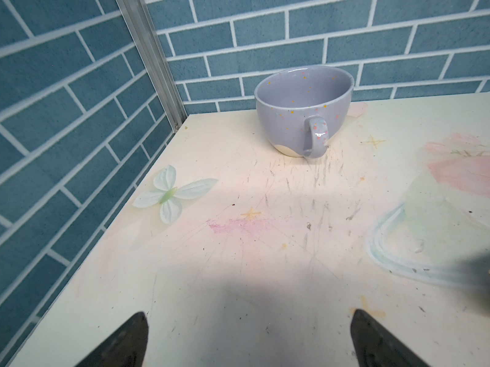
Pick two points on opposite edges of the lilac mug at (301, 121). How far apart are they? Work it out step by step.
Physical size ≈ 12.4 cm
Edges: (299, 156), (306, 66)
Size in the image = √((306 - 299)² + (156 - 66)²) = 90 px
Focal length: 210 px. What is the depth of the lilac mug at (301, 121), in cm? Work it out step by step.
Distance from the camera = focal length · physical size / size in the image = 210 · 12.4 / 90 = 28.9 cm
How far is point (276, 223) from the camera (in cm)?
22.8
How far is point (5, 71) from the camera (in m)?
0.22
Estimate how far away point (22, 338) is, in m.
0.23
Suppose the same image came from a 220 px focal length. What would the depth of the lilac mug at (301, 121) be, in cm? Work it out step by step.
Distance from the camera = focal length · physical size / size in the image = 220 · 12.4 / 90 = 30.3 cm
